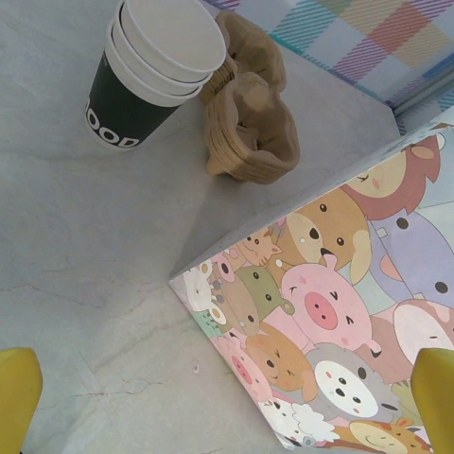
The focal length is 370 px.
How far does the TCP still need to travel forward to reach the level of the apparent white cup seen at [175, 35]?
0.244 m
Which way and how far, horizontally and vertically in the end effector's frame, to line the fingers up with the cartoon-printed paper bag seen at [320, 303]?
0.061 m to the right, 0.075 m down
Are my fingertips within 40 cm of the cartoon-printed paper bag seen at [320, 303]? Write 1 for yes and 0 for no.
1
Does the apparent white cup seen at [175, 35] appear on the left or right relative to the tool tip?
left
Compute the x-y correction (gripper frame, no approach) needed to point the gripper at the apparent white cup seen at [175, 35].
0.036 m to the left, 0.081 m up
